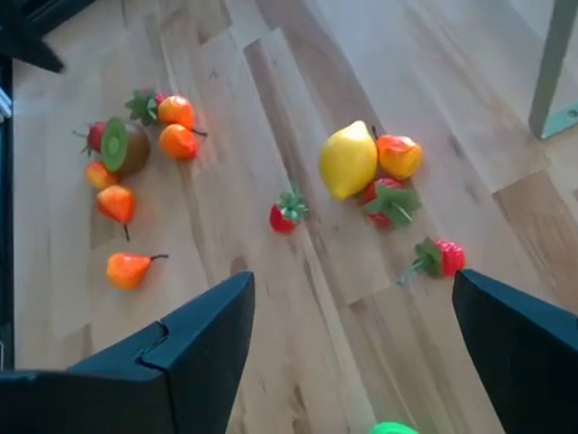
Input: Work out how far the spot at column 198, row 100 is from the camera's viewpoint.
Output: 40.1 cm.
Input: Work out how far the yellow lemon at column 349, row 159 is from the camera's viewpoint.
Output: 27.2 cm.
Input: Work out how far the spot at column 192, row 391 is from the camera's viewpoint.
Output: 6.7 cm.
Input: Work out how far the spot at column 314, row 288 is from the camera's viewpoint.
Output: 28.9 cm.
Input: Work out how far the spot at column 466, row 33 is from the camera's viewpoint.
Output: 30.2 cm.
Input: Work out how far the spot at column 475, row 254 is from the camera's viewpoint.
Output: 24.9 cm.
